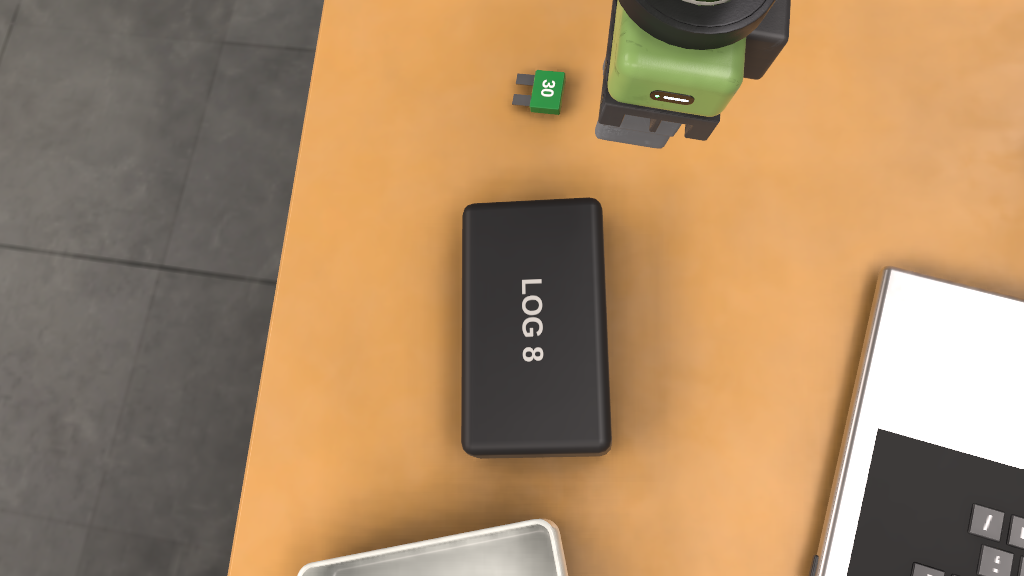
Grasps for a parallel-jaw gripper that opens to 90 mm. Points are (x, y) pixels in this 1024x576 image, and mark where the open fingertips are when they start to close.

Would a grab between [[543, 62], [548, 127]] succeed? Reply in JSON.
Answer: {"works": true}

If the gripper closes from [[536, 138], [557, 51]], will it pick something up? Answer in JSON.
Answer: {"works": true}

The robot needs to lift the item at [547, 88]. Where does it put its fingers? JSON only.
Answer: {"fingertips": [[536, 130], [553, 58]]}

